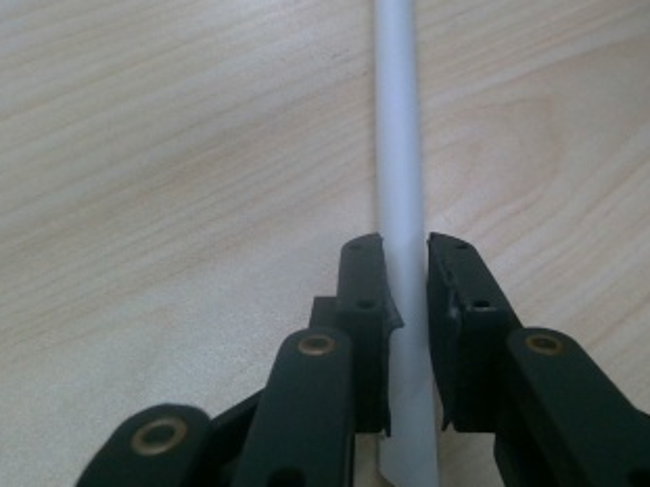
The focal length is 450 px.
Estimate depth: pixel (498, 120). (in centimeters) 13.3 cm
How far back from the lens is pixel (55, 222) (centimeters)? 12.1 cm
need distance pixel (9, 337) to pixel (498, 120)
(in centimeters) 14.0 cm
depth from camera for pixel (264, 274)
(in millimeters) 115 mm
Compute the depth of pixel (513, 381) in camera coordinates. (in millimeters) 65 mm
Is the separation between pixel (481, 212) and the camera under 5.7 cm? no
